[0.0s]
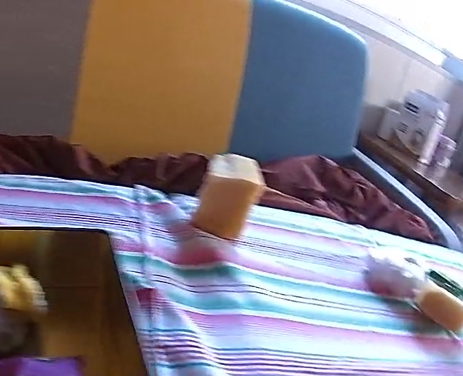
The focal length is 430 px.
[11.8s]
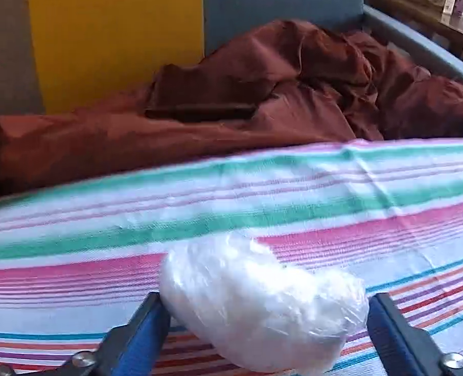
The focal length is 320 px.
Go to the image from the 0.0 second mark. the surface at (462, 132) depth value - 173.6 centimetres
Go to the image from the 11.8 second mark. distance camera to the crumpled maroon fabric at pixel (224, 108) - 27.5 centimetres
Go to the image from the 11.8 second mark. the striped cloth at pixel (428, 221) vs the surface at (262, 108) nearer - the striped cloth at pixel (428, 221)
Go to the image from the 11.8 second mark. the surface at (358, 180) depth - 18.5 centimetres
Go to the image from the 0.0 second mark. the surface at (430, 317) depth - 41.1 centimetres
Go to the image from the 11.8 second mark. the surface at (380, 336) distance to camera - 8.8 centimetres
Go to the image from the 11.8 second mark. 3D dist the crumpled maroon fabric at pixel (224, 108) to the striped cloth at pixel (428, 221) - 19.1 centimetres
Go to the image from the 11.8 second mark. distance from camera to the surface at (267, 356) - 9.2 centimetres
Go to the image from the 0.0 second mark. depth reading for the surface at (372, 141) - 143.2 centimetres
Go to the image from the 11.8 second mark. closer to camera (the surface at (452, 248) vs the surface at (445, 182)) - the surface at (452, 248)
